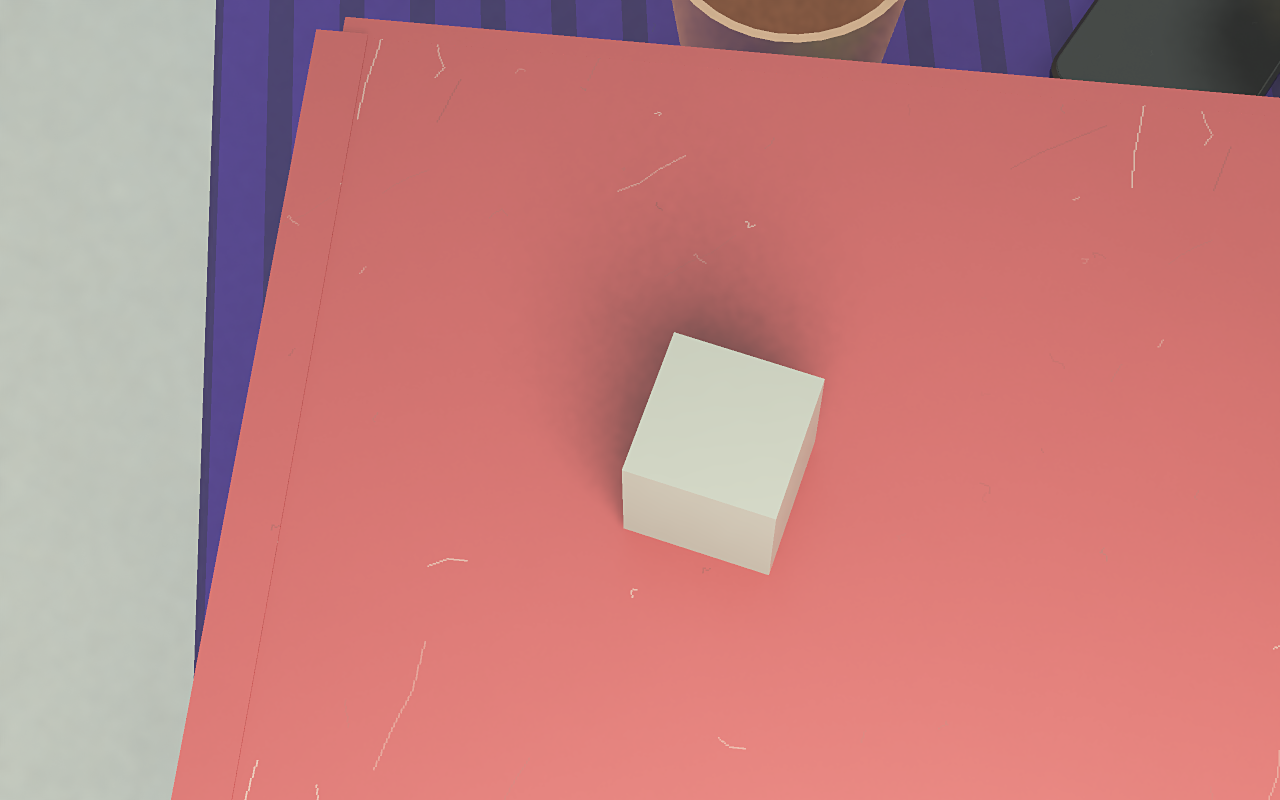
the point at 946,79 depth value	17 inches.
the block near 720,452 depth value	15 inches.
the point at 374,549 depth value	15 inches.
the point at 474,52 depth value	17 inches.
the point at 1014,318 depth value	16 inches.
the point at 572,491 depth value	16 inches.
farther item, the point at 691,635 vs the point at 417,12	The point at 417,12.
